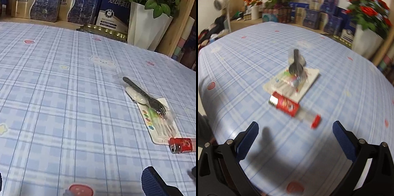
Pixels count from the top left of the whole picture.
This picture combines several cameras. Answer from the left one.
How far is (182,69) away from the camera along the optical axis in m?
0.613

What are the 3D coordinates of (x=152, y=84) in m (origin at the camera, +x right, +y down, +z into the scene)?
(0.128, -0.034, 0.399)

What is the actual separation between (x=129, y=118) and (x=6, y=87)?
198mm

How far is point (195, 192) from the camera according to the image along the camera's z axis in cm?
19.1

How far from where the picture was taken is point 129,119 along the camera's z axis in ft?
0.880

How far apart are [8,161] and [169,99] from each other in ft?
1.129

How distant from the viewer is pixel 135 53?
0.559 metres

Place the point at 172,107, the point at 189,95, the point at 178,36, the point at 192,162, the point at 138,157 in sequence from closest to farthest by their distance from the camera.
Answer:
the point at 138,157
the point at 192,162
the point at 172,107
the point at 189,95
the point at 178,36

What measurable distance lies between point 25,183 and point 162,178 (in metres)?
0.166

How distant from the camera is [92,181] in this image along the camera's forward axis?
0.547ft

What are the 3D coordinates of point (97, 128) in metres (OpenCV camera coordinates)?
(0.000, 0.040, 0.232)

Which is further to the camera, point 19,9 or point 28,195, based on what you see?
point 19,9

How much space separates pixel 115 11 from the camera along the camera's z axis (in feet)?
2.605

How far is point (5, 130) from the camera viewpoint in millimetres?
181

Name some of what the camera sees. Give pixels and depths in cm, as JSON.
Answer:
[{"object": "packet", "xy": [159, 119], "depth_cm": 27.4}, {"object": "lighter", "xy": [186, 145], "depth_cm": 24.6}, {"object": "fork", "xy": [145, 96], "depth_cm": 30.2}, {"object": "bench", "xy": [21, 106], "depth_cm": 22.0}]

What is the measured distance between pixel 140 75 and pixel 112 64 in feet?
0.240

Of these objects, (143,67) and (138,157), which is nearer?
(138,157)

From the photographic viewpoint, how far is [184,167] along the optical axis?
22.4 cm
